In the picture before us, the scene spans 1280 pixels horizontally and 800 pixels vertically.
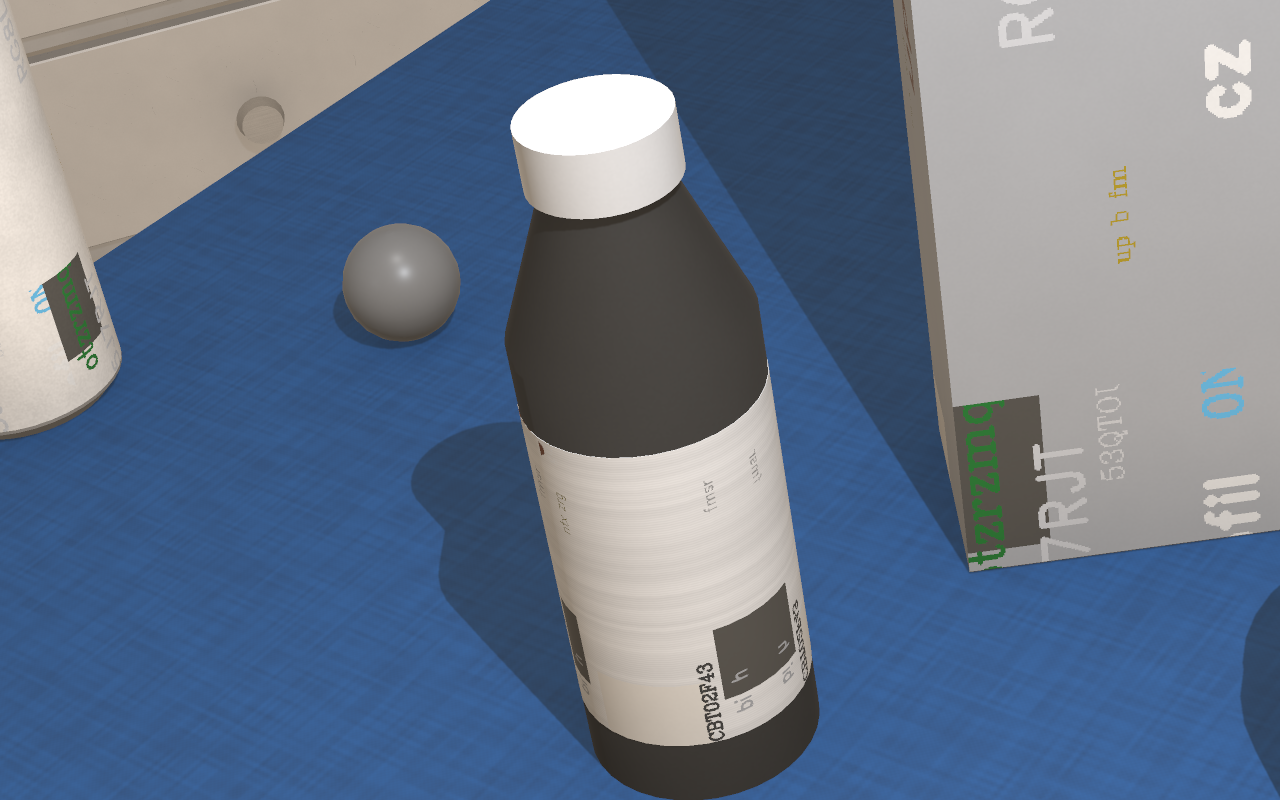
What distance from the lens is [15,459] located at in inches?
25.97

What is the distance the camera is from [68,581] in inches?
24.06

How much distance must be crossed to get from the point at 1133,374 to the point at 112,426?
0.28 m

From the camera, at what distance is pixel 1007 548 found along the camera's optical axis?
1.826 feet

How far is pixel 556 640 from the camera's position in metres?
0.56

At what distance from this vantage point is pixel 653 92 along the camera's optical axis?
1.498 ft

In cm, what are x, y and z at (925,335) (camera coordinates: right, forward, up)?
(7.3, 64.2, 1.6)

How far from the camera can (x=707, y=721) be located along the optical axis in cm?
50.2

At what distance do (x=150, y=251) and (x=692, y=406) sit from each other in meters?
0.32

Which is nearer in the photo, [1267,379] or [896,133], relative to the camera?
[1267,379]

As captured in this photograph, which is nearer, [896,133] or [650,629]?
[650,629]

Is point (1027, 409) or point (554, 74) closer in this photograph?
point (1027, 409)

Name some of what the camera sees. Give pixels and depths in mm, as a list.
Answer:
- bottle (655, 452): 466 mm

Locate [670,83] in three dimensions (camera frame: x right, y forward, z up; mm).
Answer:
(9, 779, 98)

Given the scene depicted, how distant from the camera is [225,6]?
4.750 ft

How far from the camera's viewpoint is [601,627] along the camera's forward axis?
495 millimetres

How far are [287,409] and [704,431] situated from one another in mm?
219

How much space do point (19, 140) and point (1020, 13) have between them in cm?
27.1
